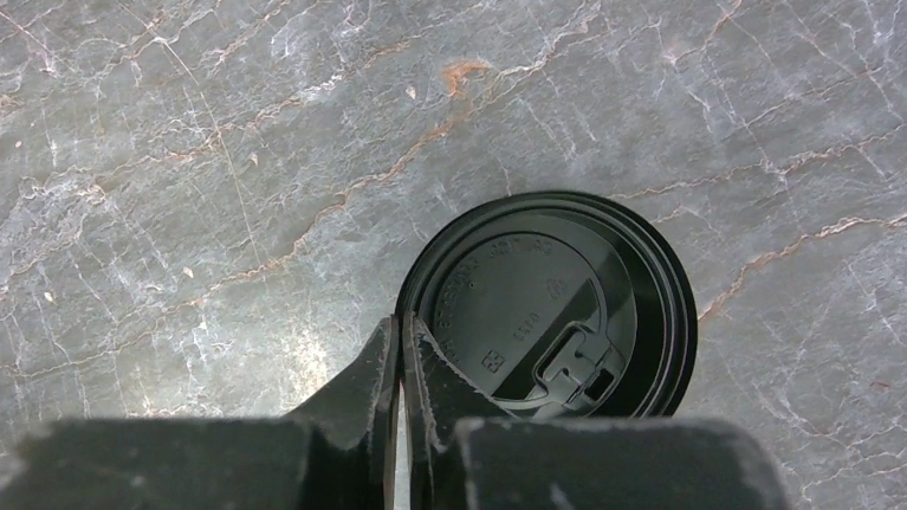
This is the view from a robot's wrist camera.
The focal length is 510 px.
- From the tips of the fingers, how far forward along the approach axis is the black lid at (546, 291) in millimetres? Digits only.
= 37
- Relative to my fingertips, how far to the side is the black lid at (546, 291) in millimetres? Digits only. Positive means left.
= -56
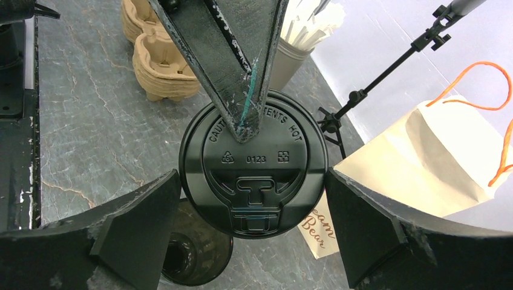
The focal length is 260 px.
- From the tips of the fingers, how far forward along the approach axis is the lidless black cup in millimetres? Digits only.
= 30
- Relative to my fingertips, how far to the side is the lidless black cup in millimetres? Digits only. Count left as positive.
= 69
